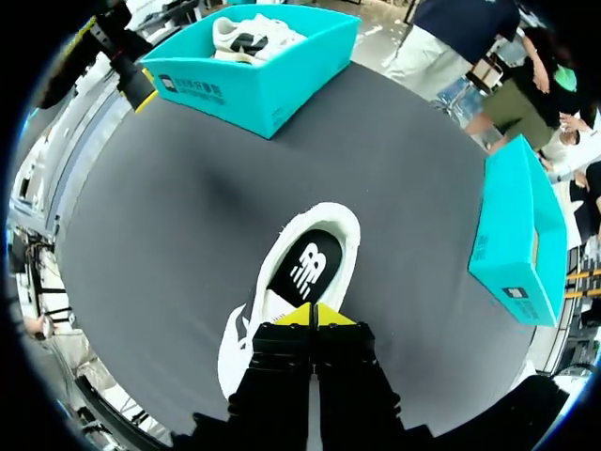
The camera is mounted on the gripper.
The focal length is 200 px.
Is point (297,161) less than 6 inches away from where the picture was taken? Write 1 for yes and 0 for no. 0
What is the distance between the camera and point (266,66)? approx. 6.0 inches
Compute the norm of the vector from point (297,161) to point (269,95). approx. 4.3 inches
